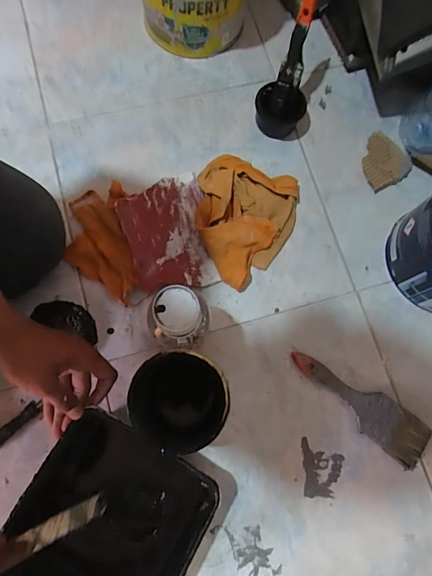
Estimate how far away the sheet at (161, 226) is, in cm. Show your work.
Endpoints: (169, 178), (192, 287)
Real span ≈ 16.6 cm
Span in the image = √((192 - 169)² + (287 - 178)²) = 111 px
Focal length ≈ 380 px
Depth = focal length · real span / span in the image = 380 · 16.6 / 111 = 56.8 cm
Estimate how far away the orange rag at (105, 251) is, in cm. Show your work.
Endpoints: (112, 182), (128, 304)
Real span ≈ 18.3 cm
Span in the image = √((128 - 112)² + (304 - 182)²) = 123 px
Depth = focal length · real span / span in the image = 380 · 18.3 / 123 = 56.5 cm
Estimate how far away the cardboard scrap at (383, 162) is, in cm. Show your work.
Endpoints: (369, 136), (400, 181)
Real span ≈ 9.1 cm
Span in the image = √((400 - 369)² + (181 - 136)²) = 55 px
Depth = focal length · real span / span in the image = 380 · 9.1 / 55 = 62.9 cm
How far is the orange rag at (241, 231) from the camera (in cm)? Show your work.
Endpoints: (238, 157), (239, 292)
Real span ≈ 20.4 cm
Span in the image = √((239 - 238)² + (292 - 157)²) = 135 px
Depth = focal length · real span / span in the image = 380 · 20.4 / 135 = 57.4 cm
